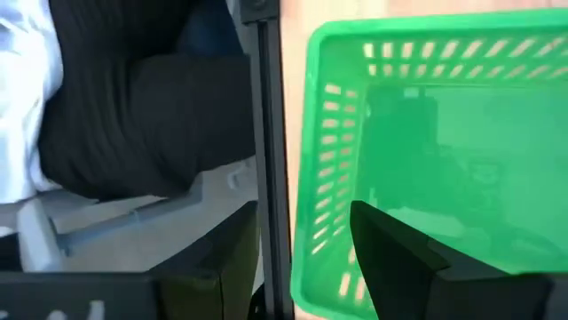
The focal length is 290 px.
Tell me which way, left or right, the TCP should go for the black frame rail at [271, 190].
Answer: For alignment with the black frame rail at [271, 190], the direction of travel is left.
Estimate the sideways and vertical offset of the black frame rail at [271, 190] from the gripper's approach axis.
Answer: The in-plane displacement from the gripper axis to the black frame rail at [271, 190] amounts to 0.7 inches to the left and 0.8 inches down.
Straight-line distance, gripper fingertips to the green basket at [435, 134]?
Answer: Right now, the green basket at [435, 134] is 3.1 inches from the gripper tips.
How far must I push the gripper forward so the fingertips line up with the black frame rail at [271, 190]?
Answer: In the pointing direction, the distance still to close between the jaws and the black frame rail at [271, 190] is 2.4 inches.
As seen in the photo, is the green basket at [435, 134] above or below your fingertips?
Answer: In the photo, the green basket at [435, 134] is above the fingertips.
